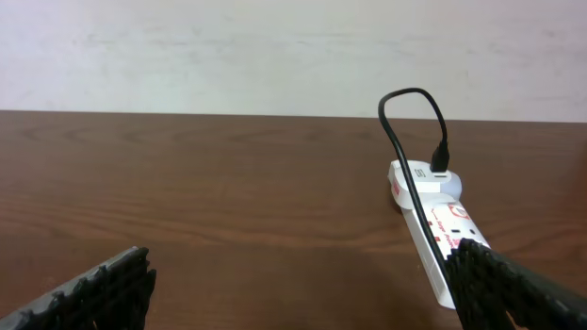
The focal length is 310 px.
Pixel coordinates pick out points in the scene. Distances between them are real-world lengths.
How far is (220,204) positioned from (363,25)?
38.8 centimetres

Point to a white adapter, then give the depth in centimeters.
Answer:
(428, 178), 32.8 centimeters

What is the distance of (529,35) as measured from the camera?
516 mm

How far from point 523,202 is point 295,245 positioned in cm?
29.4

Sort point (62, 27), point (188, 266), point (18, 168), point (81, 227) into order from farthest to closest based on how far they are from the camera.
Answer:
point (62, 27)
point (18, 168)
point (81, 227)
point (188, 266)

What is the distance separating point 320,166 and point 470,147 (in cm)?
25.8

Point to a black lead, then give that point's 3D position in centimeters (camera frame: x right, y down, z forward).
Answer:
(440, 157), at (15.8, -0.8, 32.8)

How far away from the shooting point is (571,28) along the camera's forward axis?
0.506 meters

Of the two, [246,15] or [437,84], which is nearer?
[246,15]

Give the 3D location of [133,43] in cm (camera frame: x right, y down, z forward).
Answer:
(-29.4, -22.2, 55.3)

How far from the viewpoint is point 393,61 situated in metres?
0.555

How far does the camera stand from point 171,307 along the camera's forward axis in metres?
0.261

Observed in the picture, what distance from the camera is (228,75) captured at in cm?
58.2

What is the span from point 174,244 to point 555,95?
694 millimetres

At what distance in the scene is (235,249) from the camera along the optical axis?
31.6 cm

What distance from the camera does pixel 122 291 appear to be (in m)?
0.078

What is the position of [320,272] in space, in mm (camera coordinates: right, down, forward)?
(26, 102, 292)

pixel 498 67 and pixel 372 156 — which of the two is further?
pixel 498 67

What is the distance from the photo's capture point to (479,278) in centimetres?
7.8
